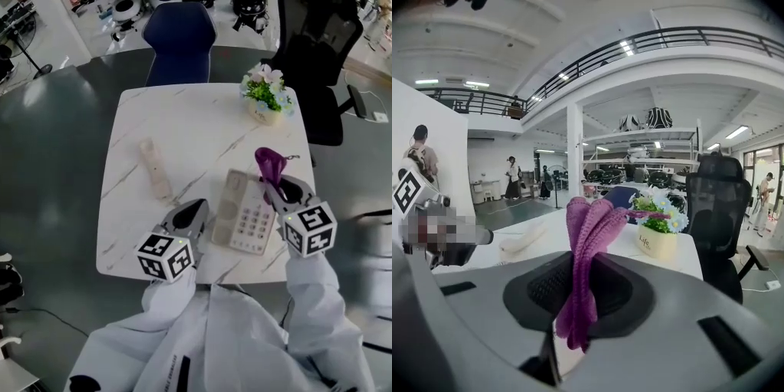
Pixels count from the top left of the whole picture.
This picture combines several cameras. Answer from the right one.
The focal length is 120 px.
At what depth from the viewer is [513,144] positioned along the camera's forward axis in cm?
403.3

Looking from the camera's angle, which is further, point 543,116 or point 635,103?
point 543,116

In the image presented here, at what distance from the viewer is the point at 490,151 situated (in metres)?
3.398

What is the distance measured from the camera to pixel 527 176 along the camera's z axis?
4.754 meters

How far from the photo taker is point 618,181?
192.2 cm

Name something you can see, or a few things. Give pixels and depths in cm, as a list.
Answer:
- purple knitted cloth (587, 237): 9.5 cm

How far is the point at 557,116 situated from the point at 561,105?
0.426m

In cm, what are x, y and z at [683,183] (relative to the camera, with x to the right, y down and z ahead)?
(127.8, -16.4, 130.1)

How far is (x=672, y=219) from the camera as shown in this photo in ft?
0.727

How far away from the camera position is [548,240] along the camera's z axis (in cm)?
38.3

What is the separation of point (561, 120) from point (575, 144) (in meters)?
1.730

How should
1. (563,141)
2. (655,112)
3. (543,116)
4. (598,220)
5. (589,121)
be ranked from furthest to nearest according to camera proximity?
(563,141)
(589,121)
(543,116)
(655,112)
(598,220)

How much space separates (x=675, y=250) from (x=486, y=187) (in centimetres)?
506.3

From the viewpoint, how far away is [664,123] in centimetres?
127.1

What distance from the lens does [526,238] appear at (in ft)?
1.170

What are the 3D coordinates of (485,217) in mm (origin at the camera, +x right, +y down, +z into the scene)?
(-2556, 542, 2289)

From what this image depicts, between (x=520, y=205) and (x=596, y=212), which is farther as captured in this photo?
(x=520, y=205)

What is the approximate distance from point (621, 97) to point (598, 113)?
0.932 metres
